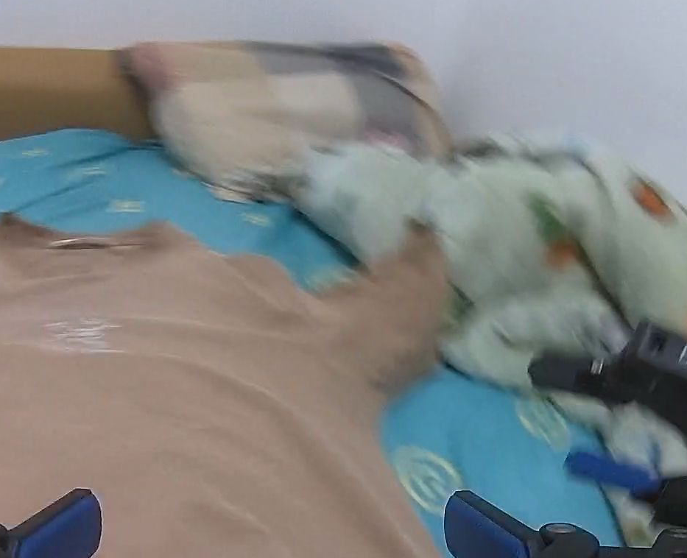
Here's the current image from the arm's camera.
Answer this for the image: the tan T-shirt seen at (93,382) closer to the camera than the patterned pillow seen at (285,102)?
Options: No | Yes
Yes

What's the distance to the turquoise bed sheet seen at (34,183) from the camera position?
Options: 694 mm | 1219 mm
694 mm

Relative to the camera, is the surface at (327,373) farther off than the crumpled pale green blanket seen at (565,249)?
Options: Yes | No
No

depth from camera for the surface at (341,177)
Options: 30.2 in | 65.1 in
30.2 in

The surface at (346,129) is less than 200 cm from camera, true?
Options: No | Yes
Yes

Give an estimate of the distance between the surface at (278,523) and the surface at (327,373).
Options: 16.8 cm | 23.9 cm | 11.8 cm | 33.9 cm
16.8 cm

